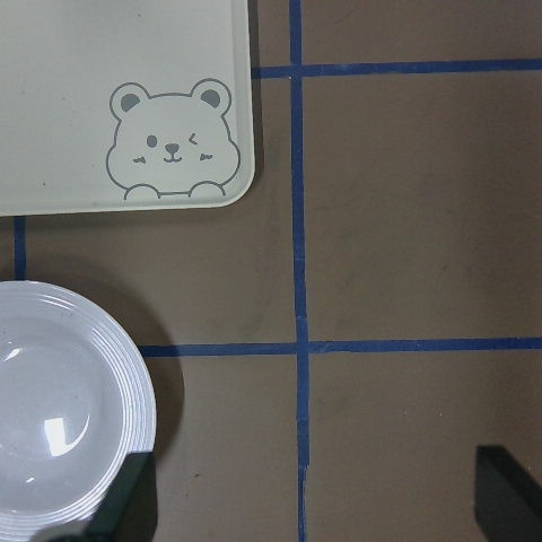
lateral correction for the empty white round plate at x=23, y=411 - left
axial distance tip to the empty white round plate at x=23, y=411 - 28 cm
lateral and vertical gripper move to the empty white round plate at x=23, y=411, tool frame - left 23 cm, then down 10 cm
